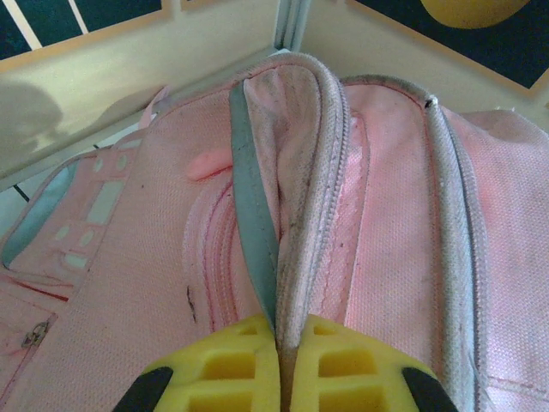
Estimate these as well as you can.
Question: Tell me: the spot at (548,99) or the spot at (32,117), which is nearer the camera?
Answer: The spot at (32,117)

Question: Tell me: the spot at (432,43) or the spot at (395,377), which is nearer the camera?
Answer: The spot at (395,377)

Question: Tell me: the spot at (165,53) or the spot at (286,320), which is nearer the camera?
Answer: The spot at (286,320)

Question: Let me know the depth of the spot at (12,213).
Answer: ~14.4 in

